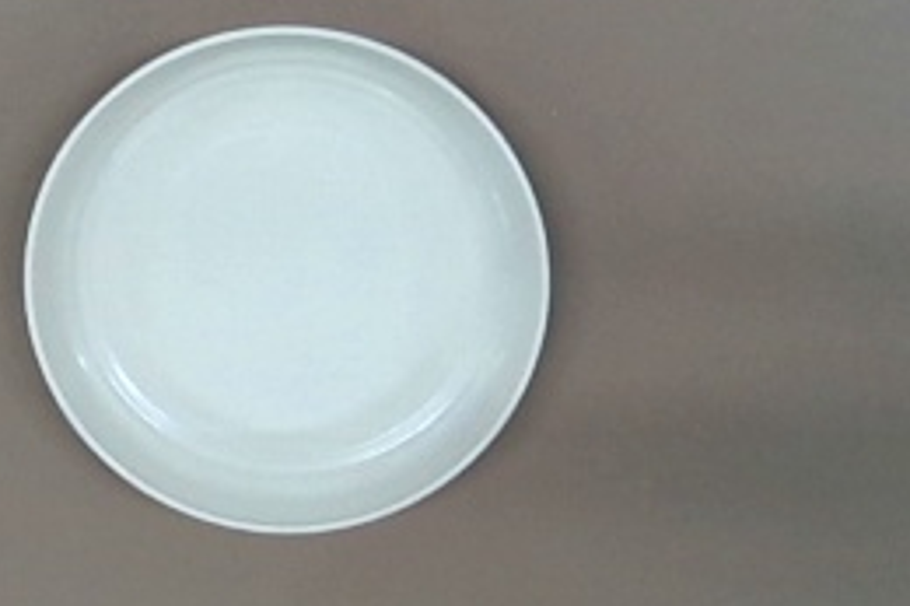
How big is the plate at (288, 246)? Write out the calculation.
Actual span ≈ 19.8 cm
Opposite edges: (26, 280), (547, 280)
Span in pixels = 547 − 26 = 521 px
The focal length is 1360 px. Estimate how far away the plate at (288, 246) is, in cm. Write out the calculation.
Distance = focal length × actual span ÷ span in pixels = 1360 × 19.8 ÷ 521 = 51.7 cm
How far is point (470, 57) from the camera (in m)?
0.514
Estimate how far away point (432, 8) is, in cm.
51.0
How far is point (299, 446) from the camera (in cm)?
54.7
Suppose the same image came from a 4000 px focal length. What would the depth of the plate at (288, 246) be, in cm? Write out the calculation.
Distance = focal length × actual span ÷ span in pixels = 4000 × 19.8 ÷ 521 = 152.0 cm
